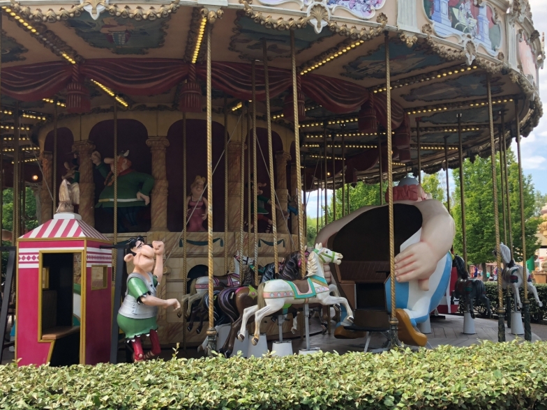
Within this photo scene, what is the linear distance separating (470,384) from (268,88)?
21.0 feet

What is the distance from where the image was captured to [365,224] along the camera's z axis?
11.4m

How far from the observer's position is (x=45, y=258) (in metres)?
8.43

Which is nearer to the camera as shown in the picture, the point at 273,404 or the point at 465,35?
the point at 273,404

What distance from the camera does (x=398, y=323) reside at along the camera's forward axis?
8911 mm

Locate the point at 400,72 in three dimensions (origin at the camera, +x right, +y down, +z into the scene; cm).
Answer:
(229, -239, 1047)

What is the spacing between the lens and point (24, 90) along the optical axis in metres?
9.41

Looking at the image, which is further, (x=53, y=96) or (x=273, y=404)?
(x=53, y=96)

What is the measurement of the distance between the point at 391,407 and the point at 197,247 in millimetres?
7260

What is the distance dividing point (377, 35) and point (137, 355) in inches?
218

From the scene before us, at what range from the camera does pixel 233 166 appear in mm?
11396

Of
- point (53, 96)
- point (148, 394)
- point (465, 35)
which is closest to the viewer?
point (148, 394)

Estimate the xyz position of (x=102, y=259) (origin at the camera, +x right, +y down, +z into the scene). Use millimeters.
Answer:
(-2382, 762, 7834)

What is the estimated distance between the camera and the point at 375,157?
1652 cm

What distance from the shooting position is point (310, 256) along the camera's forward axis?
834 cm

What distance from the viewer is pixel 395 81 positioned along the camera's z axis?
11.0 meters

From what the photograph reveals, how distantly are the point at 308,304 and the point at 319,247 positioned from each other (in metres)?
0.86

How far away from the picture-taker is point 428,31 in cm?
836

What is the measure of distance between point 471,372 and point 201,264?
694cm

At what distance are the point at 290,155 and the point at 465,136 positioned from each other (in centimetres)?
500

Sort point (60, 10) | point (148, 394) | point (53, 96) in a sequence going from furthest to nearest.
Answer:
point (53, 96)
point (60, 10)
point (148, 394)

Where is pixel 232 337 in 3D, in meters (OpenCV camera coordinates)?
(-0.60, 1.95, 8.32)

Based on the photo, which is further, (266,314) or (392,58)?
(392,58)
